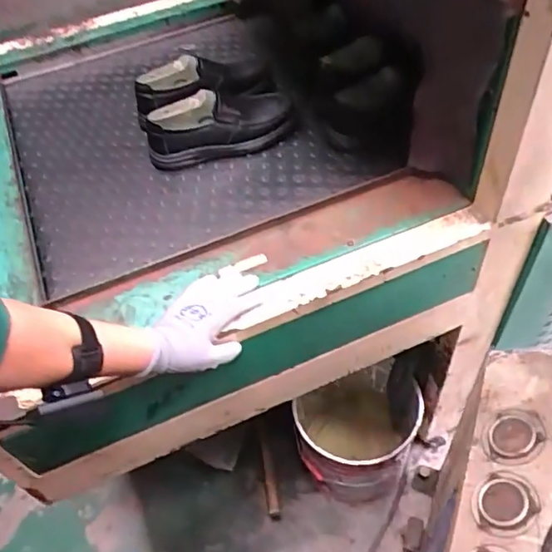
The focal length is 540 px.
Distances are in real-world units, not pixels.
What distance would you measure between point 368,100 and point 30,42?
1.01 metres

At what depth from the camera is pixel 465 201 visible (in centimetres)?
80.4

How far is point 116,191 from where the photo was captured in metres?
0.97

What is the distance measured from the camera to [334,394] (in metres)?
1.57

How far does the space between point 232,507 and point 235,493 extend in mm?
37

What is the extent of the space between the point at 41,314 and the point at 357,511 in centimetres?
118.5

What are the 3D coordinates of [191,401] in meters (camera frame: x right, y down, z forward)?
(-0.124, 0.185, 0.791)

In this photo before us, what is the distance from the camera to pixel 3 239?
87.3 centimetres

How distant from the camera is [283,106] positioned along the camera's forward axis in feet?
3.37

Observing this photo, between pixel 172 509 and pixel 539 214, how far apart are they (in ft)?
4.02

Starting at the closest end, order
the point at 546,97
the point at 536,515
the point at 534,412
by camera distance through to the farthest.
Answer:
the point at 546,97
the point at 536,515
the point at 534,412

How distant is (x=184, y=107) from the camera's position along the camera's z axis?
95.5 cm

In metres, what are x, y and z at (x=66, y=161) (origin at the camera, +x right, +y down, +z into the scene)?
(-0.412, -0.225, 1.053)

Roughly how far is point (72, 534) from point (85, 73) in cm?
125.4

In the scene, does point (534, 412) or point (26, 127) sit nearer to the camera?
point (534, 412)

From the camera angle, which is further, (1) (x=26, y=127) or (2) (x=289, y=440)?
(2) (x=289, y=440)

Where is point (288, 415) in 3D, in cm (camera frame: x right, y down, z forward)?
(3.5, 41.0, 157.7)

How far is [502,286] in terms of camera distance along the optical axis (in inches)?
36.63

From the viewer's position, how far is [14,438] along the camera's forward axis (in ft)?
2.25

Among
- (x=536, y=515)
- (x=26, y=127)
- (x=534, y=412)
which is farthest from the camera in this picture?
(x=26, y=127)

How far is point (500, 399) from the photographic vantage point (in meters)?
0.86

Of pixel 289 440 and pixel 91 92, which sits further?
pixel 289 440

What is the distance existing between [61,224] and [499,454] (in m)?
0.80
